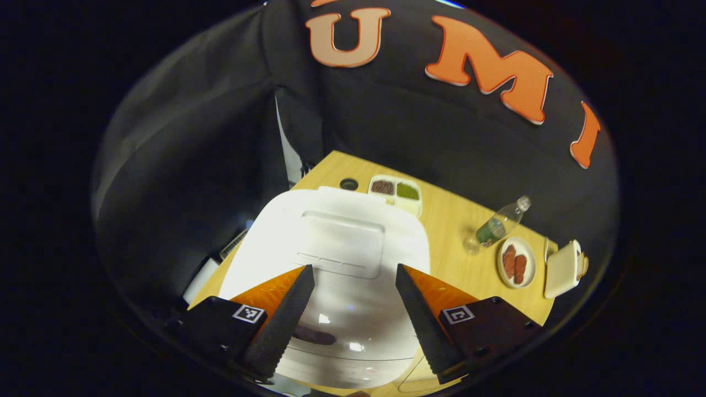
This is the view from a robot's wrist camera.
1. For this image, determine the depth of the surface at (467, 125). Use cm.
Around 36.2 centimetres.
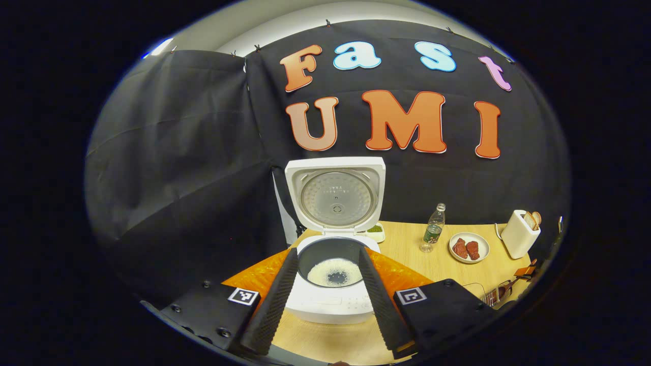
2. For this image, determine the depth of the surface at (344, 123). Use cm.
Around 70.1 centimetres.
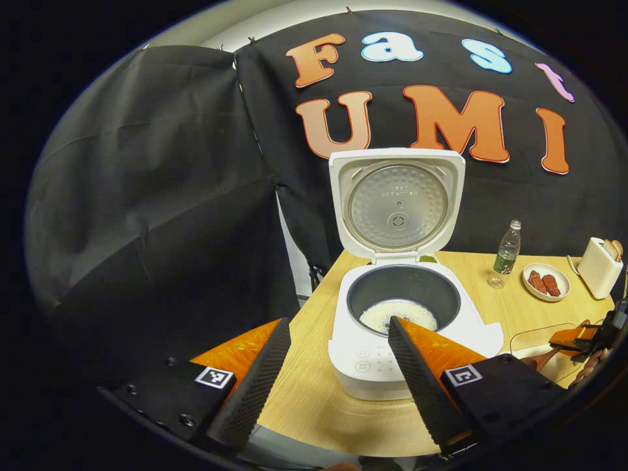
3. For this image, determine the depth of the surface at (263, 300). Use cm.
Around 99.8 centimetres.
